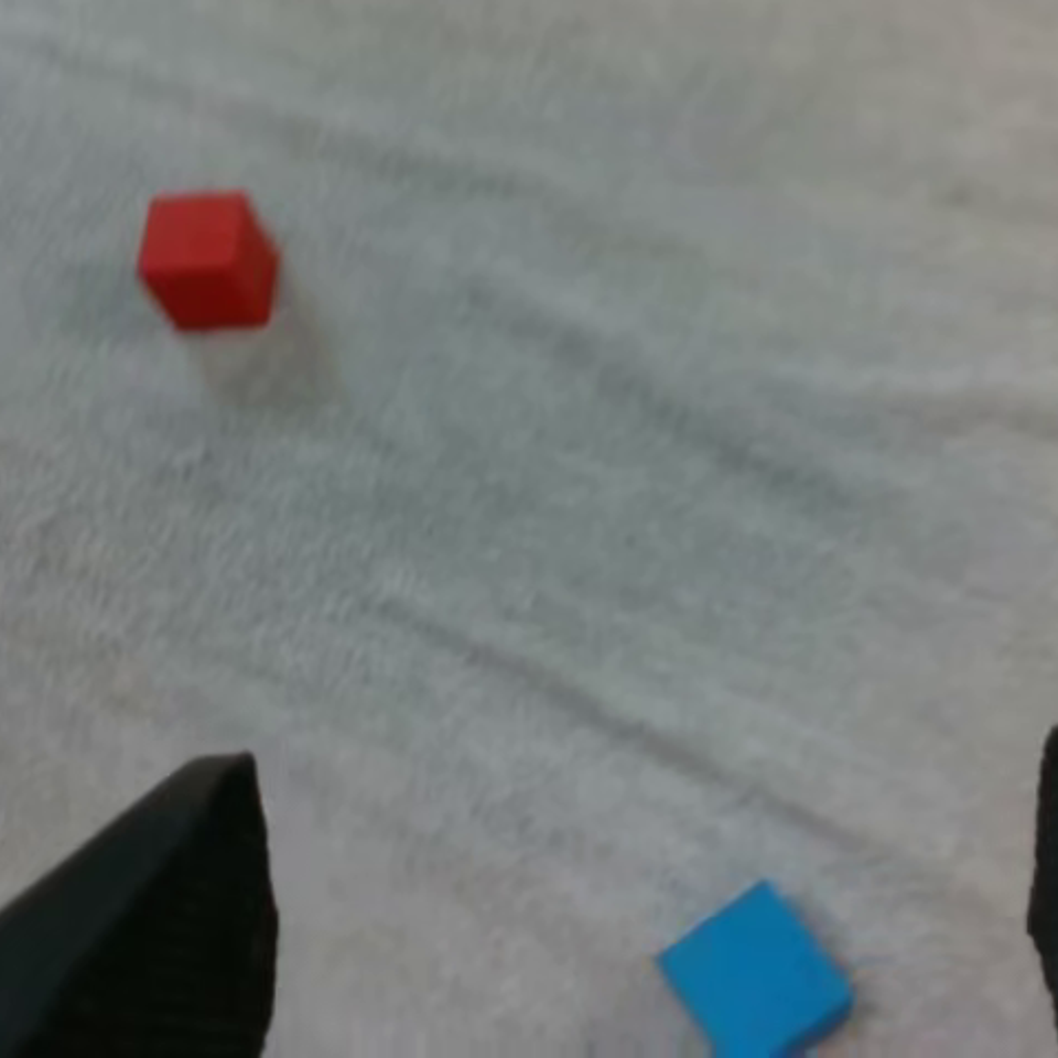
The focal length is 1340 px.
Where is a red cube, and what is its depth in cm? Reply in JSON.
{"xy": [208, 263], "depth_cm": 52.6}
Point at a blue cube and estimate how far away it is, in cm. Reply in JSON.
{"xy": [750, 975], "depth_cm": 37.7}
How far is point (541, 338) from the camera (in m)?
0.533
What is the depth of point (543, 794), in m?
0.447
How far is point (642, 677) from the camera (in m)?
0.461
